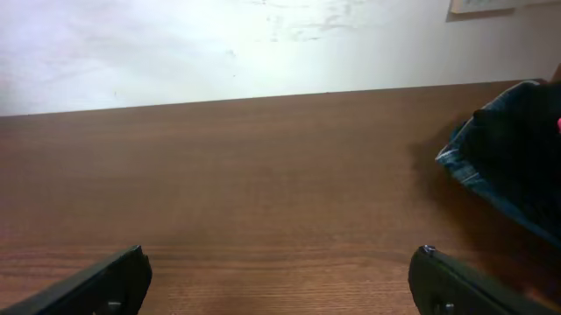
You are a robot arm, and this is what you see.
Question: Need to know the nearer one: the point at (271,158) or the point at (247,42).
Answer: point at (271,158)

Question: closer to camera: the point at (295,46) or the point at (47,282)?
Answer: point at (47,282)

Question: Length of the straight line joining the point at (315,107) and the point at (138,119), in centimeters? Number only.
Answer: 35.6

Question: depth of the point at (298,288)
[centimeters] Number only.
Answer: 25.6

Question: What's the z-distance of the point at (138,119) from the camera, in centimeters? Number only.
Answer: 57.2

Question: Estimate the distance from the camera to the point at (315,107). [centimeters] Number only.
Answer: 55.5

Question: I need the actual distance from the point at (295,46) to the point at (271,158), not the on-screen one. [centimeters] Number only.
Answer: 26.1

